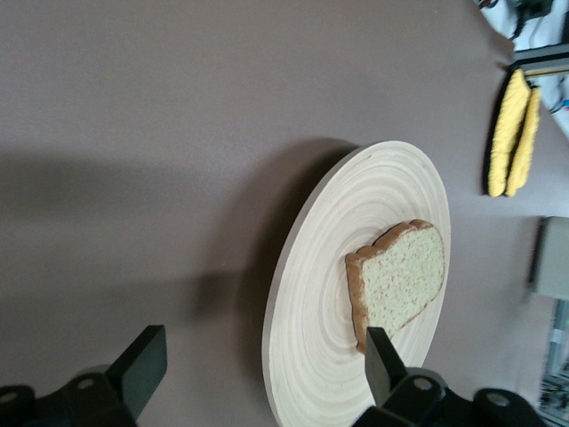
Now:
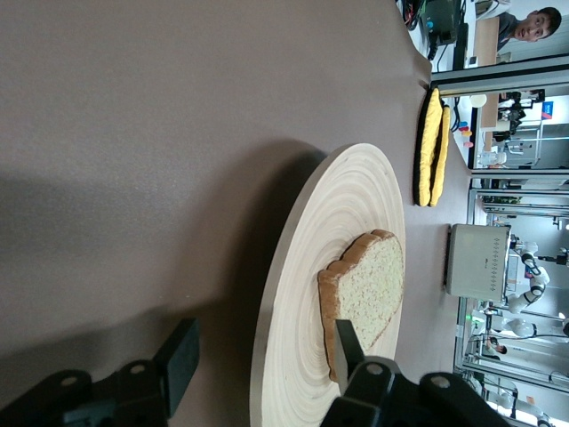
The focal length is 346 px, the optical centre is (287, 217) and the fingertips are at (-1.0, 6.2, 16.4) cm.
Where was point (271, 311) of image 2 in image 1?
[280, 281]
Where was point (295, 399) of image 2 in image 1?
[316, 358]
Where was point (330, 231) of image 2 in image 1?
[360, 219]
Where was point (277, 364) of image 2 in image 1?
[296, 324]
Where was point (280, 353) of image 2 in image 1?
[300, 316]
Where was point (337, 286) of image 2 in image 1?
[361, 268]
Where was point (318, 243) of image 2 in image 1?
[345, 229]
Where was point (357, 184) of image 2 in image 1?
[390, 177]
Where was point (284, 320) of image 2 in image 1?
[305, 291]
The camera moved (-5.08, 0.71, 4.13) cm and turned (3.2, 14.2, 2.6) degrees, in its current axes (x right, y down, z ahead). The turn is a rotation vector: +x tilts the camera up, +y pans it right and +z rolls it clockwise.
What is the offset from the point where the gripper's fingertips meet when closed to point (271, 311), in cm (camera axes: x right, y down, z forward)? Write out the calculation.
Match in image 1: (280, 281)
Lens distortion: small
With the camera's turn undone = (280, 281) rotated by (-3.2, -14.2, -2.6) degrees = (195, 306)
Disparity in x = 195 - 271 = -76 px
Pixels from centre = 195 - 287 = -92 px
Depth = (focal length * move right - pixels from centre * move ahead) / disparity = (346 * (-5.08) - (-92) * 4.13) / (-76) = (-1757.68 - (-379.96)) / (-76) = -1377.72 / (-76) = 18.1 cm
Right of the camera = (x - centre x) * depth / focal length = (271 - 287) * 18.1 / 346 = -0.8 cm
Down from the camera = (y - centre y) * depth / focal length = (311 - 217) * 18.1 / 346 = 4.9 cm
Offset = (right, down, depth) - fingertips = (-0.8, 4.9, 18.1) - (-1.0, 6.2, 16.4) = (0.2, -1.3, 1.7) cm
Between the fingers? no
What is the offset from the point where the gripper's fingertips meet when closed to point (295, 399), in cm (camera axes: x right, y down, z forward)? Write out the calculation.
Match in image 1: (316, 358)
Lens distortion: small
With the camera's turn undone = (316, 358) rotated by (-3.2, -14.2, -2.6) degrees = (236, 383)
Disparity in x = 236 - 295 = -59 px
Pixels from centre = 236 - 287 = -51 px
Depth = (focal length * move right - pixels from centre * move ahead) / disparity = (346 * (-5.08) - (-51) * 4.13) / (-59) = (-1757.68 - (-210.63)) / (-59) = -1547.05 / (-59) = 26.2 cm
Right of the camera: about 0.6 cm
Down from the camera: about 13.9 cm
Offset = (right, down, depth) - fingertips = (0.6, 13.9, 26.2) - (-1.0, 6.2, 16.4) = (1.6, 7.7, 9.8) cm
Between the fingers? no
